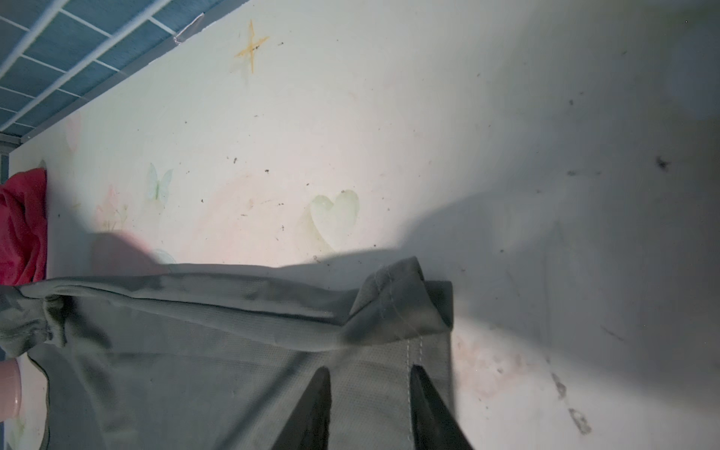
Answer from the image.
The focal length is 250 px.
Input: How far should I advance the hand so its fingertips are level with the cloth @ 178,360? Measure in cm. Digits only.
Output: 8
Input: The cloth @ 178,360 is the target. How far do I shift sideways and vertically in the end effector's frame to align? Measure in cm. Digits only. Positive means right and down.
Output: (-15, 9)
